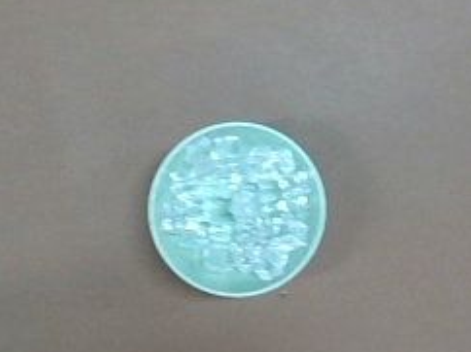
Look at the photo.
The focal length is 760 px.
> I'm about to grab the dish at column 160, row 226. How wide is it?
roughly 13.8 centimeters
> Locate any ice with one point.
column 238, row 207
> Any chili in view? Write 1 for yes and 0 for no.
0
